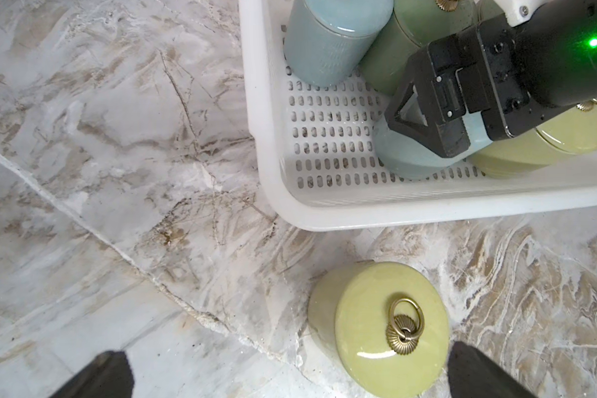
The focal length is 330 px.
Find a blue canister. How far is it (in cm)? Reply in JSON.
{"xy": [343, 4], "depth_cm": 25.3}
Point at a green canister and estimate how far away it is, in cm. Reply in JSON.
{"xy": [432, 14], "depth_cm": 27.0}
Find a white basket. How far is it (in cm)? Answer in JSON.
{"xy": [330, 187], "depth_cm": 31.7}
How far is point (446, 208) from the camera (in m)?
0.219
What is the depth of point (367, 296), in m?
0.213
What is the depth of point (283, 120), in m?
0.323
